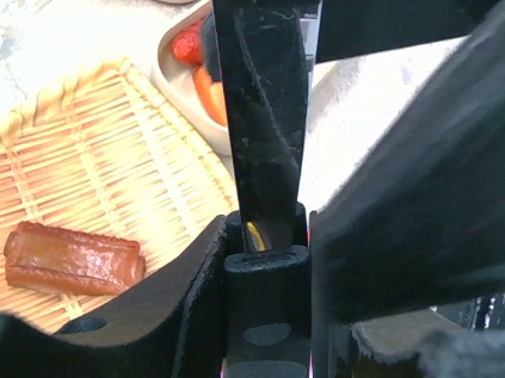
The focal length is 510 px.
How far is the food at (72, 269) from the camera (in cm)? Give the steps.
True span ≈ 3.2 cm
Opposite edges: (68, 293), (79, 233)
Span in the image = sqrt((79 - 68)^2 + (293 - 233)^2) = 61 px
Depth = focal length * true span / span in the image = 510 * 3.2 / 61 = 26.8 cm
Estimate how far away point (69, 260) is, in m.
0.280
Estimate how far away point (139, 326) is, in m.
0.072
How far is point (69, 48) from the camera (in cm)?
36.2
